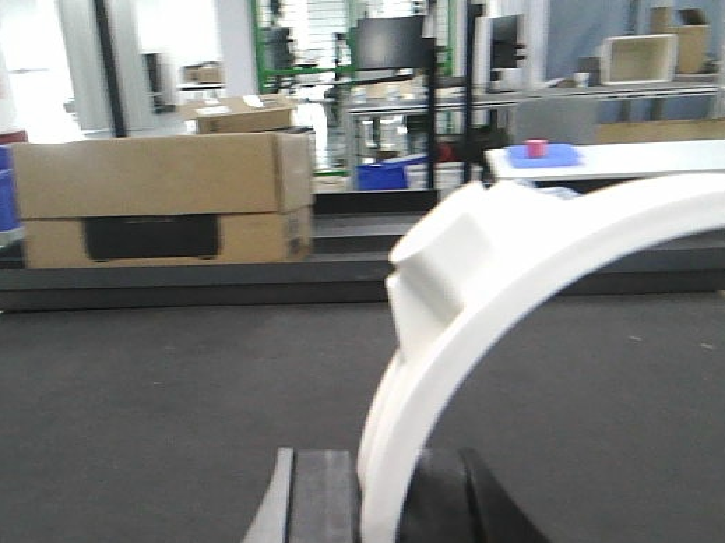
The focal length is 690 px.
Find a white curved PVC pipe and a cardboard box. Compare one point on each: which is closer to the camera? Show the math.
White curved PVC pipe: at (496, 250), depth ~ 9.0 cm
Cardboard box: at (186, 198), depth ~ 117.5 cm
Depths: 9.0 < 117.5
Answer: white curved PVC pipe
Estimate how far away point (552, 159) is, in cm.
269.9
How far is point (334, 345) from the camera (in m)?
1.039
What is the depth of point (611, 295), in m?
1.163
